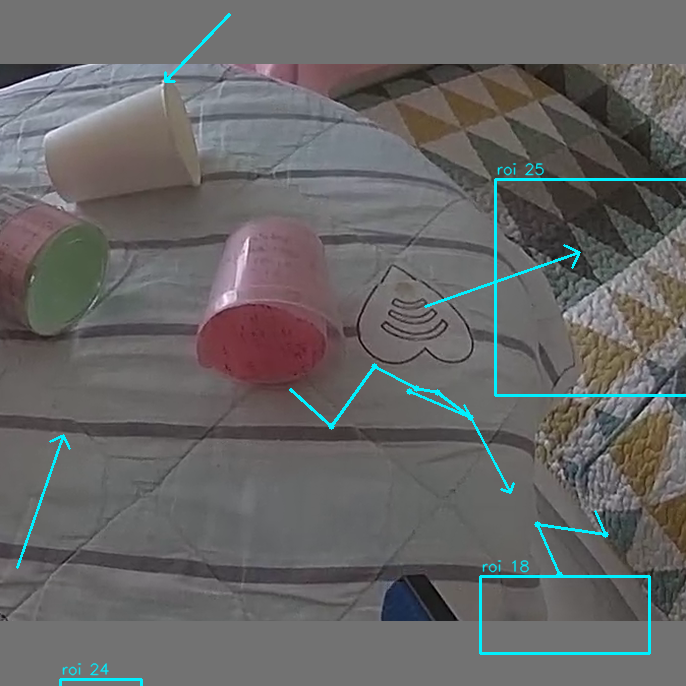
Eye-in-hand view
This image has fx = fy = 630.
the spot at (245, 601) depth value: 258 millimeters
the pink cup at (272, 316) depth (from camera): 282 millimeters
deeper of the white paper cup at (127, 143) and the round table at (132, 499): the white paper cup
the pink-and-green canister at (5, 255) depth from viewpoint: 290 millimeters
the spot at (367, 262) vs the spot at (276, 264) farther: the spot at (367, 262)
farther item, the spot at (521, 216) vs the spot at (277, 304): the spot at (521, 216)
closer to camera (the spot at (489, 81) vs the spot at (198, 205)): the spot at (198, 205)
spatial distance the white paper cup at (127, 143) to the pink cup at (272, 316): 163 millimeters
